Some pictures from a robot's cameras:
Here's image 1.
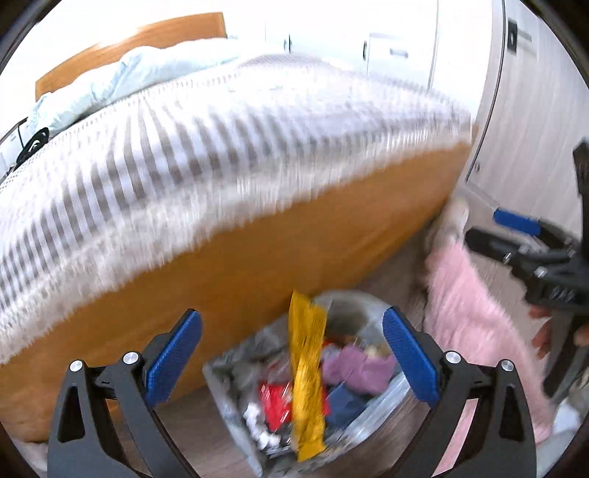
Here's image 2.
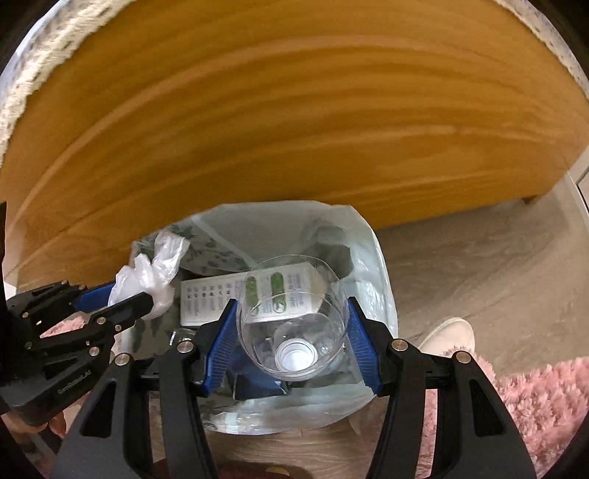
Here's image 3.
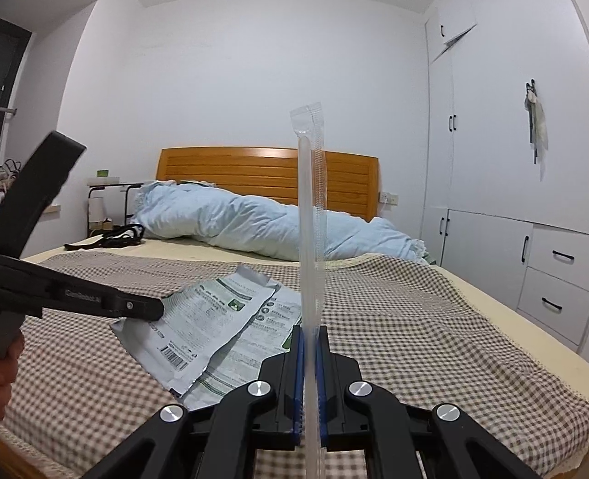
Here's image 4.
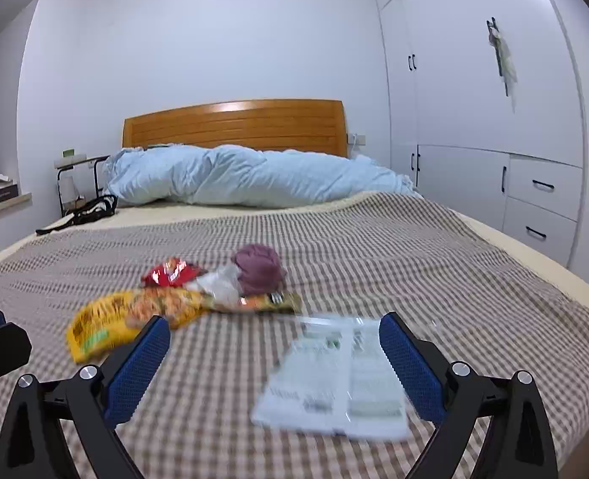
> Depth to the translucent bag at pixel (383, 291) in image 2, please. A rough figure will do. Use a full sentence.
The translucent bag at pixel (383, 291) in image 2 has a depth from the camera of 16 cm.
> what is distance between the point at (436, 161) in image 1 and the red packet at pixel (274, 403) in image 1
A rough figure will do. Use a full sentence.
The vector from the point at (436, 161) in image 1 to the red packet at pixel (274, 403) in image 1 has a length of 45 cm.
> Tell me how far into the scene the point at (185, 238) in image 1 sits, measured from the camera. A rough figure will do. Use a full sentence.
From the lens, the point at (185, 238) in image 1 is about 12 cm away.
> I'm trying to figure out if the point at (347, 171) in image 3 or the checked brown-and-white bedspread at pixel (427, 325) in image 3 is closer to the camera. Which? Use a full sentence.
In the depth comparison of the point at (347, 171) in image 3 and the checked brown-and-white bedspread at pixel (427, 325) in image 3, the closer one is the checked brown-and-white bedspread at pixel (427, 325) in image 3.
